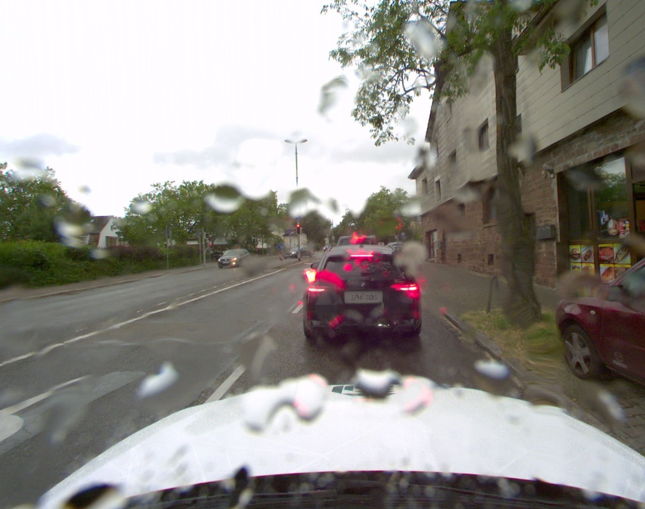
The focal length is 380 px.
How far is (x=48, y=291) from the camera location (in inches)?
668

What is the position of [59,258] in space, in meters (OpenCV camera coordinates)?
(-13.10, 0.14, 20.41)

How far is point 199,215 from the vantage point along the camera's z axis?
55149mm

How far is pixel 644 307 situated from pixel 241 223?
56359 mm

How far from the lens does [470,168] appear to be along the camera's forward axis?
592 inches

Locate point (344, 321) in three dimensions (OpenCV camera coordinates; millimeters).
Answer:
(337, 945, 5406)

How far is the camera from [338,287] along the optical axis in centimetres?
544

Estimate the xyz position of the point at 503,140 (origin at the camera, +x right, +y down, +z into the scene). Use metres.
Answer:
(2.90, -1.80, 5.70)

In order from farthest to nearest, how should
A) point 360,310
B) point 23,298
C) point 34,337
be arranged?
point 23,298 > point 34,337 > point 360,310

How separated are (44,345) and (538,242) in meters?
11.1

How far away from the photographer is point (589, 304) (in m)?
3.41

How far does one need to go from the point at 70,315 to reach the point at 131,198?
51.4m

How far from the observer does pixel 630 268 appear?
9.84ft

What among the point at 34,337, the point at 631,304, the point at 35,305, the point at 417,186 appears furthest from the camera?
the point at 417,186

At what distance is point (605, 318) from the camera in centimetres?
319

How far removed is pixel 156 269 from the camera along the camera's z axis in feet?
95.2

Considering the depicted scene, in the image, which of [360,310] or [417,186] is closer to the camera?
[360,310]

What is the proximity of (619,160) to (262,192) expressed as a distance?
5381cm

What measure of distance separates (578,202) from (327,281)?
23.9 ft

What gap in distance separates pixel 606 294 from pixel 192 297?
10678 mm

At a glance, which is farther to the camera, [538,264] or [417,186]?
[417,186]

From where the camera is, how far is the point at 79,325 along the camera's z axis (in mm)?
7989

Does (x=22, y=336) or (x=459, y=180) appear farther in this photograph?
(x=459, y=180)
